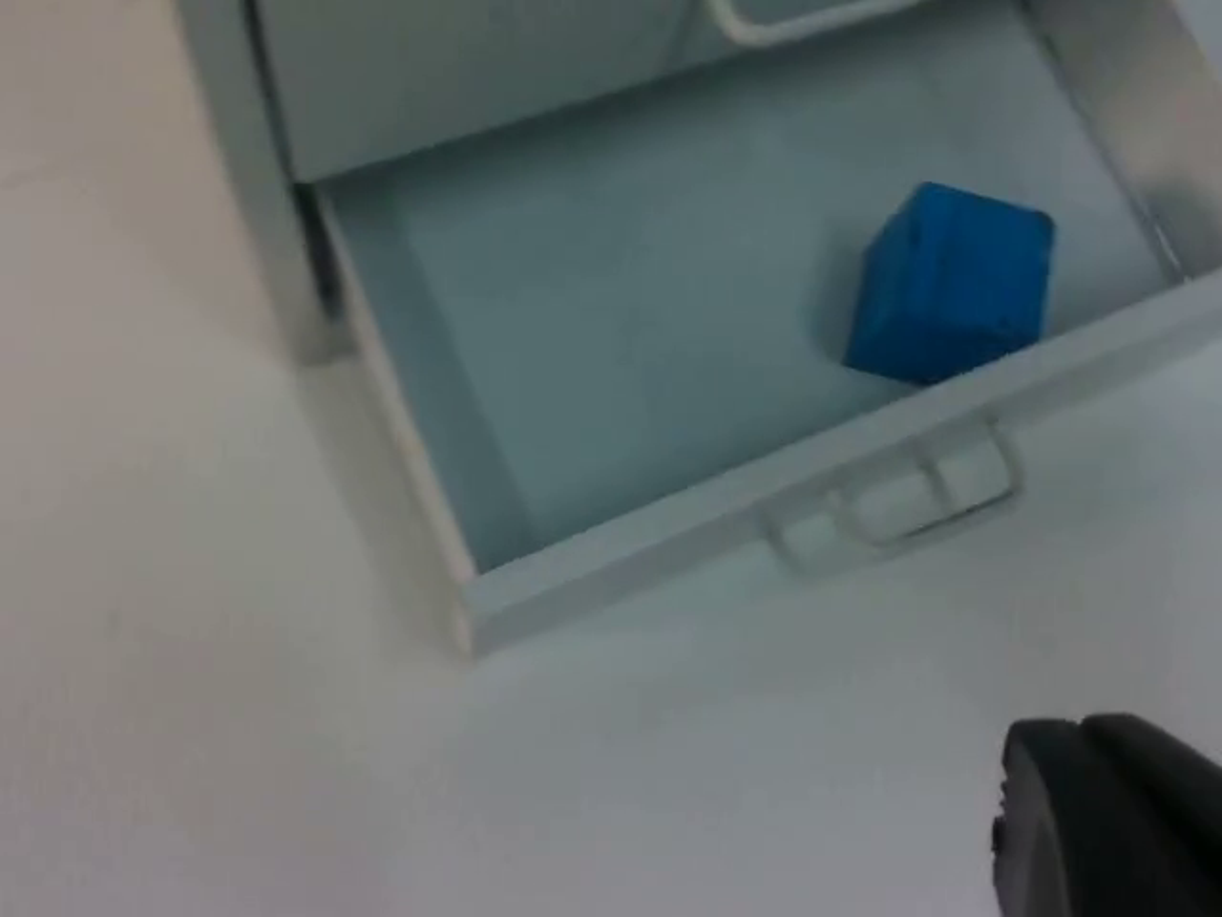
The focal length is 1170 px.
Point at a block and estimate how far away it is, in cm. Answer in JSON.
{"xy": [949, 281], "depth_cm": 38.7}
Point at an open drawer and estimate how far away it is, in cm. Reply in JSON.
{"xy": [631, 554], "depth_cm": 33.2}
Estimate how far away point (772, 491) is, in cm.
34.2
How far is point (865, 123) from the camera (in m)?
0.47
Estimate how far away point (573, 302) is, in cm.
42.3
